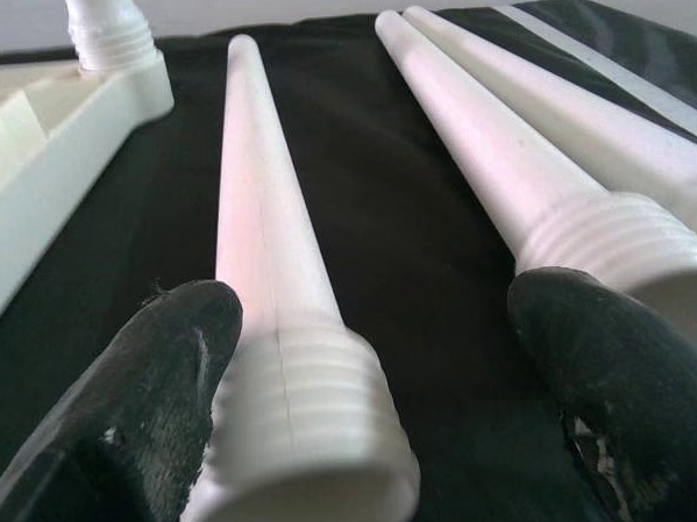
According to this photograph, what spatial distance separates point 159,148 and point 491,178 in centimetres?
19.0

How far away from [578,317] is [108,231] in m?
0.188

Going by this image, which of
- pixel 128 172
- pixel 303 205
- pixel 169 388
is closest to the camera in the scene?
pixel 169 388

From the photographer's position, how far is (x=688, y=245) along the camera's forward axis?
0.104m

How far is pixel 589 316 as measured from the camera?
7.6 cm

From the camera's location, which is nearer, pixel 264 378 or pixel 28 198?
pixel 264 378

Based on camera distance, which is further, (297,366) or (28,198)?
(28,198)

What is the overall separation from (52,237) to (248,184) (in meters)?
0.092

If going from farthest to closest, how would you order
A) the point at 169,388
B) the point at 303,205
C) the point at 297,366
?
the point at 303,205
the point at 297,366
the point at 169,388

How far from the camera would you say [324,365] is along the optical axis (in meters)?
0.093

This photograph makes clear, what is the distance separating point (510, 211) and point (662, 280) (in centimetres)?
5.3

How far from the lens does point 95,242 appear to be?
195mm

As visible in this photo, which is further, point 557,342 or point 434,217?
point 434,217

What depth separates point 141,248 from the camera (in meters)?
0.190

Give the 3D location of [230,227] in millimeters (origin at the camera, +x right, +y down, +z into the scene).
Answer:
(-39, -11, 154)

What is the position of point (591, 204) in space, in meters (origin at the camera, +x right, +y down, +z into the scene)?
(0.064, -0.015, 0.126)

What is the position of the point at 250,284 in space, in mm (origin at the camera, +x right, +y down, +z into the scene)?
(-26, 6, 124)

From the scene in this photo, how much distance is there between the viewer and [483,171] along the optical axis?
0.170 metres

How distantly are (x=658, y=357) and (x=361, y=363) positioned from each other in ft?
0.171

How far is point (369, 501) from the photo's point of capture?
87mm

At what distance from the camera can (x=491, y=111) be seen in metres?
0.191

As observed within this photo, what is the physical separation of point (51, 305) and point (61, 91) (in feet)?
0.475

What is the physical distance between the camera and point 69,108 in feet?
0.818
